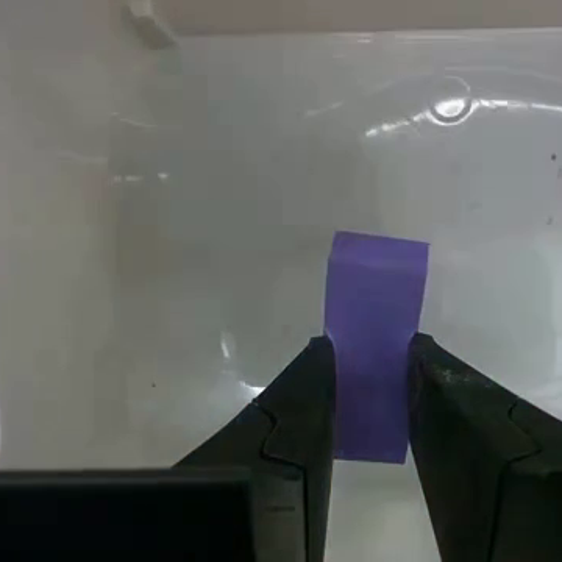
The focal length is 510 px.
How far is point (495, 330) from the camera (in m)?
0.138
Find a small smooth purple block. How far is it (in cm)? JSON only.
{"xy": [375, 273], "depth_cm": 10.1}
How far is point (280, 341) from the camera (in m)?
0.136
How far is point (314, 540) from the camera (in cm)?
6.9
